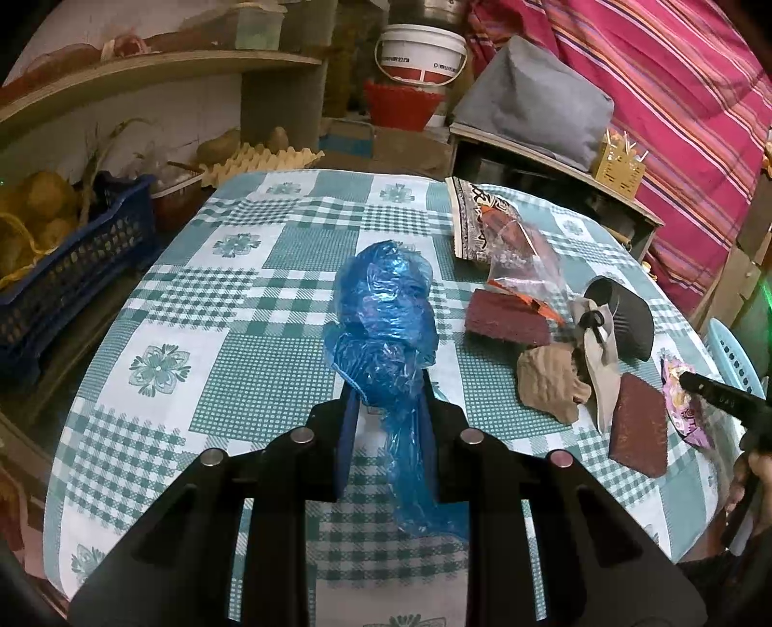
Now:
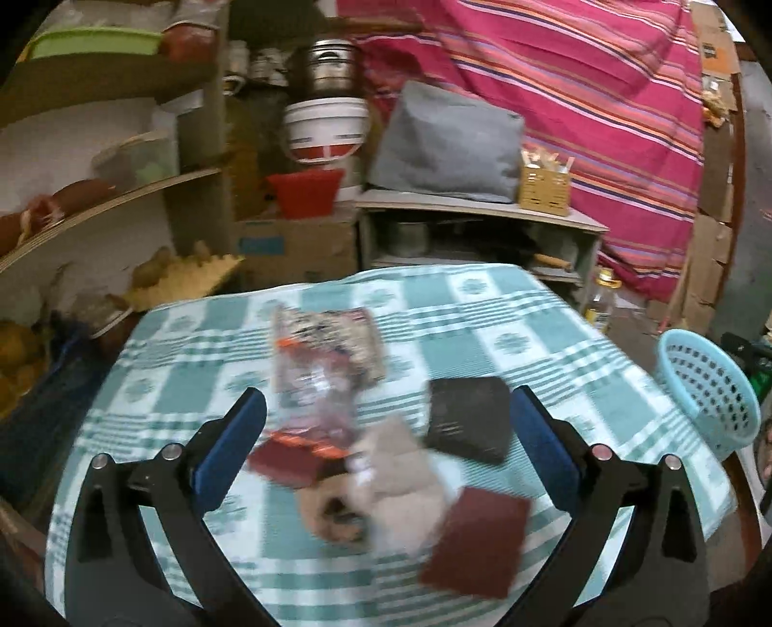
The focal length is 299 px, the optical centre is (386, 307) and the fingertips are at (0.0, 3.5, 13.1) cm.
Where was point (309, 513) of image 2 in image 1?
[555, 371]
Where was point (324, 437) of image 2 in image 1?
[541, 301]
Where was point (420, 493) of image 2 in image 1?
[612, 369]
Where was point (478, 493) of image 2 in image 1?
[638, 381]
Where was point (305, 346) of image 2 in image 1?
[507, 217]
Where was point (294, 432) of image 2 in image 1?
[513, 290]
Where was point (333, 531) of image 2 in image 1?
[578, 391]
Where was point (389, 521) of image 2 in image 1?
[601, 388]
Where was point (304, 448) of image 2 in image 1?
[534, 305]
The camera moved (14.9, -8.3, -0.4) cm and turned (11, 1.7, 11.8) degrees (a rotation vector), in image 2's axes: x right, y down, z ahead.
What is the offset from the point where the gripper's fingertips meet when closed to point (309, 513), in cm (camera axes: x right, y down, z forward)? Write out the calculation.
Match in image 1: (555, 371)
Lens distortion: too large to triangulate
Estimated depth ≈ 14.9 cm
Right of the camera ≈ -4.8 cm
Down from the camera ≈ 12.9 cm
From the fingertips = (right, down, depth) - fingertips = (-4.8, 12.9, 14.9) - (0.0, 3.5, 13.1) = (-4.8, 9.4, 1.8) cm
Between the fingers? no
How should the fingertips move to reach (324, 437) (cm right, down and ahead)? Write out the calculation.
Match in image 1: (541, 301)
Lens distortion: too large to triangulate
Estimated depth ≈ 19.6 cm
Right of the camera ≈ -4.4 cm
Down from the camera ≈ 9.4 cm
From the fingertips = (right, down, depth) - fingertips = (-4.4, 9.4, 19.6) - (0.0, 3.5, 13.1) = (-4.4, 5.9, 6.5) cm
Between the fingers? no
